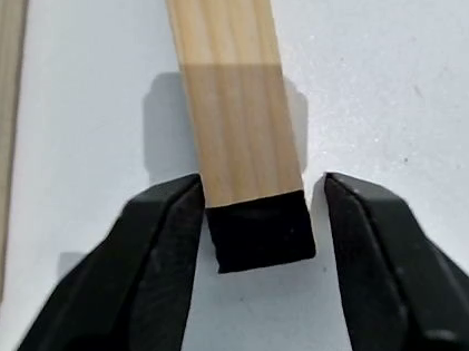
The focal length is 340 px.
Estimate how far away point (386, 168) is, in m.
0.107
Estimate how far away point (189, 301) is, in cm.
8.6
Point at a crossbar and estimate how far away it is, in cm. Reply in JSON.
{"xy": [224, 19], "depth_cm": 9.1}
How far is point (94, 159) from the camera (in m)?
0.105
